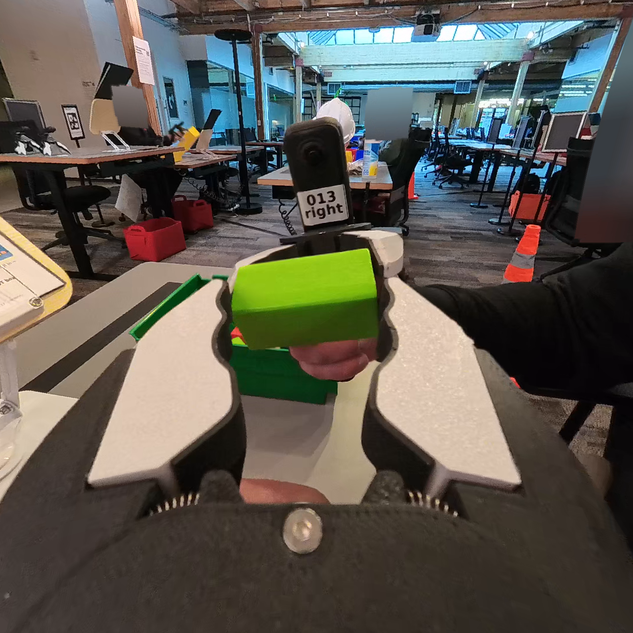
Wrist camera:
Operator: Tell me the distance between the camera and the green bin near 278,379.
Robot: 453 mm
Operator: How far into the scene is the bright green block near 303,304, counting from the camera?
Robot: 130 mm
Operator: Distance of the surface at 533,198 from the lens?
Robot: 3656 mm
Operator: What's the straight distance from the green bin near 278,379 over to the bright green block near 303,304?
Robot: 340 mm
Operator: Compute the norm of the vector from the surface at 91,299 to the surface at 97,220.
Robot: 3904 mm
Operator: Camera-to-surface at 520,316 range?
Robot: 368 mm
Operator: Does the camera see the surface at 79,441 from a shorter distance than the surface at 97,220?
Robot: yes
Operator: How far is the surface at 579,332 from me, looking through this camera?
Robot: 368 mm
